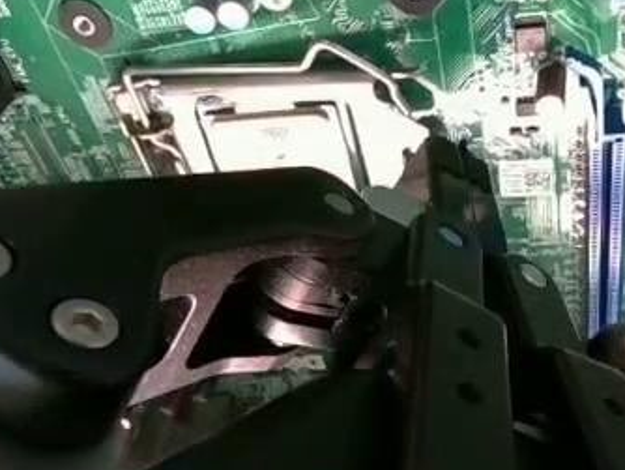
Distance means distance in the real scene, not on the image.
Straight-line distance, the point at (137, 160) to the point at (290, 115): 5cm.
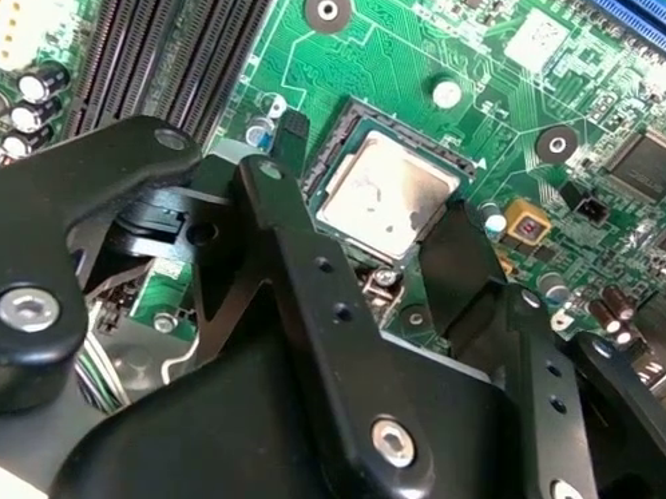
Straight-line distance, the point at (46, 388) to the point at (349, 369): 4cm.
